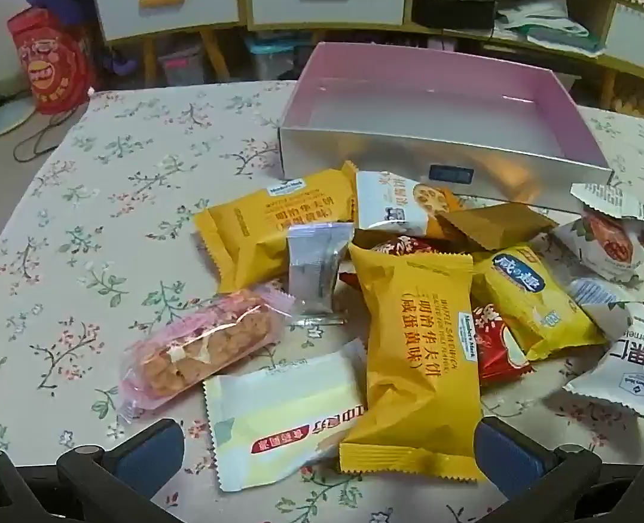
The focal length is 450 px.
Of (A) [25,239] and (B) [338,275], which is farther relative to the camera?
(A) [25,239]

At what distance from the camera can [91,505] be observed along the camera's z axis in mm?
70

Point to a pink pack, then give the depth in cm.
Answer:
(204, 351), 20.6 cm

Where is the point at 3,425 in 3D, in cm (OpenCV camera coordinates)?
(-19.1, 9.1, 20.2)

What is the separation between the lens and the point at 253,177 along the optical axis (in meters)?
0.345

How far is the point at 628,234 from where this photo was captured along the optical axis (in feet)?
0.728

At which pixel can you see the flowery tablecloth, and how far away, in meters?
(29, 213), 0.330 meters

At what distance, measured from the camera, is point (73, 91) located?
44.49 inches

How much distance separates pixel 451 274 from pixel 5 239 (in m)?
0.348

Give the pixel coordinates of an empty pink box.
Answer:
(433,138)

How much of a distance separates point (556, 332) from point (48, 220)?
376mm

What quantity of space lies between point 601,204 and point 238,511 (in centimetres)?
26.0

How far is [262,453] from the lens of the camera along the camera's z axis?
7.37 inches

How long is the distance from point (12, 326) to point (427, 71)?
0.440m

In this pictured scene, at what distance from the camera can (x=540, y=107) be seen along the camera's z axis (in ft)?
1.392

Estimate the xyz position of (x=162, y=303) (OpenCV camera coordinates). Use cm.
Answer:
(-9.8, 2.4, 26.3)

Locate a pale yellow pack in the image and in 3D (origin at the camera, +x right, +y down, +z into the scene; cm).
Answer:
[281,410], at (-1.9, 6.9, 19.9)

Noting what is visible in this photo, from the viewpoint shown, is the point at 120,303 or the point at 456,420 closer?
the point at 456,420

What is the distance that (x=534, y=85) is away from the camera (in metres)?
0.422

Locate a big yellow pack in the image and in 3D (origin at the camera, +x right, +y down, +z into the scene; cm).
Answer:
(419, 355), at (3.9, 3.7, 17.3)

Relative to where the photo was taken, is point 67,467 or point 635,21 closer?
point 67,467

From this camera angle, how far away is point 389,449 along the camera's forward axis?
0.543ft
